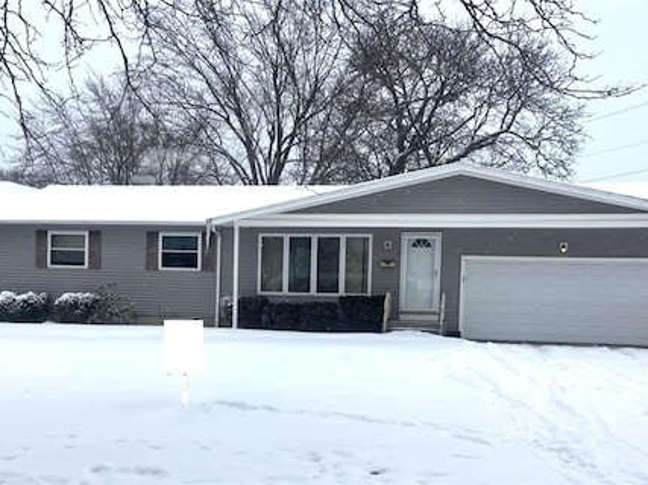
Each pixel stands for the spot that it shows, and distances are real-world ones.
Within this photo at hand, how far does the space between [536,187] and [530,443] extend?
926cm

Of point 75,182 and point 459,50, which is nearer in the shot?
point 459,50

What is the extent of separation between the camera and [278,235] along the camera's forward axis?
15694mm

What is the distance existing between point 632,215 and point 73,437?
38.1 ft

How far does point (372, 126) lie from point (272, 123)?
637 cm

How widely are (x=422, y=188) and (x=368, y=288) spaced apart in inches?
107

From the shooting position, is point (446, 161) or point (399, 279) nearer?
point (399, 279)

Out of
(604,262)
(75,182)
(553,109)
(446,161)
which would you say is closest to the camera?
(604,262)

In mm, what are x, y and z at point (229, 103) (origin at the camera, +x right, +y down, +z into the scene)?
(-3664, -5404, 25596)

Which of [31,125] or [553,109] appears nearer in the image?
[31,125]

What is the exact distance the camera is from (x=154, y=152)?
30.4 meters

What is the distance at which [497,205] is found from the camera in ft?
46.4

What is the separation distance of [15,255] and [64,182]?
1678cm

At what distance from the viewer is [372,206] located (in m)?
14.5

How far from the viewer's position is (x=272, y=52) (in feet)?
41.1

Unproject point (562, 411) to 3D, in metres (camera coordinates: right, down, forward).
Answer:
(2.44, 1.74, 6.81)

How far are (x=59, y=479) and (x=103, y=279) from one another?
13.0 m

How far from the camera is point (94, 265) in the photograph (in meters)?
16.6

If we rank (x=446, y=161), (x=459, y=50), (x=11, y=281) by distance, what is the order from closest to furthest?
(x=459, y=50) < (x=11, y=281) < (x=446, y=161)

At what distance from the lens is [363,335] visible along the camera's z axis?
1387 centimetres

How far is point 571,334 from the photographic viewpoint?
14196 millimetres

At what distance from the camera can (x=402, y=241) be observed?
15.2 metres

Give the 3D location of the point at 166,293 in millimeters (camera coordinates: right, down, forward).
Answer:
(-3970, 1279, 16512)
